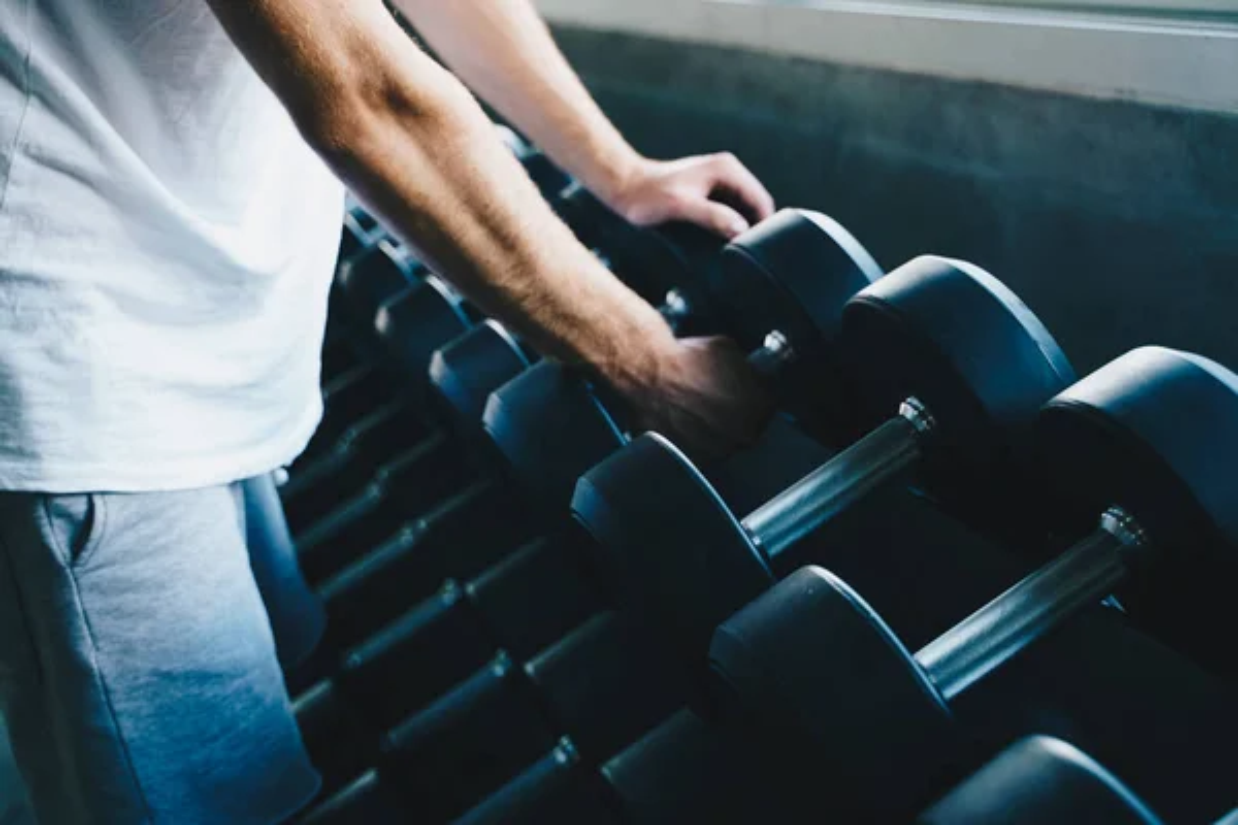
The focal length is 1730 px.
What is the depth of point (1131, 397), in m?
0.91
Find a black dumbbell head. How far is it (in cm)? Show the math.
Position in the image: (832, 691)
Opposite edges: (745, 607), (931, 790)
Apparent span = sqrt((931 - 745)^2 + (790 - 607)^2) = 261 px
Real span: about 13.5 cm
Distance = focal length * real span / apparent span = 1730 * 13.5 / 261 = 89.5 cm
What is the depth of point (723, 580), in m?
0.98
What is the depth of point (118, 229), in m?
1.04
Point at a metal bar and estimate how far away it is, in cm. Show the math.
Position in the image: (1032, 607)
Opposite edges: (931, 679), (1142, 531)
Apparent span = sqrt((1142 - 931)^2 + (679 - 531)^2) = 258 px
Real span: about 14.4 cm
Distance = focal length * real span / apparent span = 1730 * 14.4 / 258 = 96.6 cm
